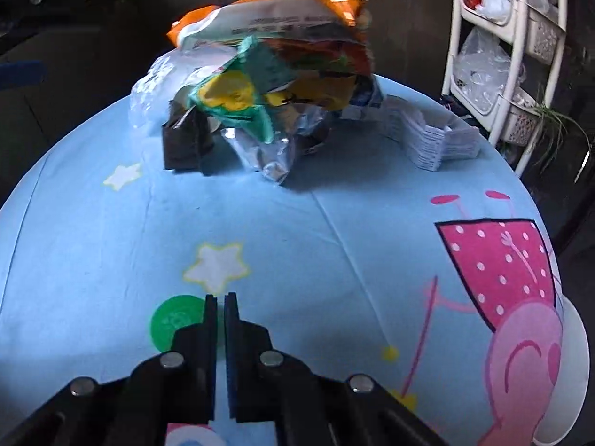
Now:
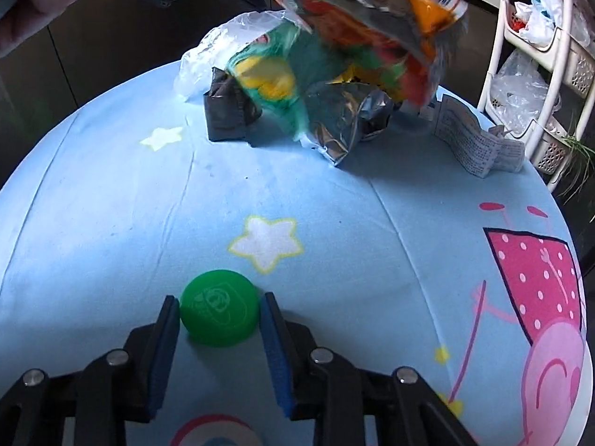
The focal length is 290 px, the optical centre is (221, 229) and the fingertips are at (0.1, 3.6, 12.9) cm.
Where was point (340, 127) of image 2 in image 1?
[278, 148]
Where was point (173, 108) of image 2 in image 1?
[131, 144]
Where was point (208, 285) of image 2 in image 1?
[173, 309]
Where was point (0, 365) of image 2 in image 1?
[3, 395]
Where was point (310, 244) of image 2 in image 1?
[256, 264]
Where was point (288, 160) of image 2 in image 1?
[235, 186]
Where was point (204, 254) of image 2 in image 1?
[163, 283]
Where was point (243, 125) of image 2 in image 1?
[197, 155]
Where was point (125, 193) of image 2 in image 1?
[93, 234]
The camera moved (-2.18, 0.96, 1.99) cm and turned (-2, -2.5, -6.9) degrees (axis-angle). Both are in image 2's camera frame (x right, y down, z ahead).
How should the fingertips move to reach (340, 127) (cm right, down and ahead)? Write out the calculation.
Match in image 1: (278, 148)
Lens distortion: too large to triangulate
Depth ≈ 16.3 cm
Right of the camera ≈ 7.4 cm
Down from the camera ≈ -6.4 cm
Offset = (right, down, depth) - fingertips = (7.4, -6.4, 16.3) - (0.1, 3.6, 12.9) = (7.3, -10.0, 3.4) cm
Between the fingers? no
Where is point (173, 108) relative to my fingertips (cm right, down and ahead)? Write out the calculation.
Match in image 1: (131, 144)
Lens distortion: too large to triangulate
Depth ≈ 26.6 cm
Right of the camera ≈ -4.7 cm
Down from the camera ≈ -11.9 cm
Offset = (right, down, depth) - fingertips = (-4.7, -11.9, 26.6) - (0.1, 3.6, 12.9) = (-4.8, -15.5, 13.7) cm
Between the fingers? no
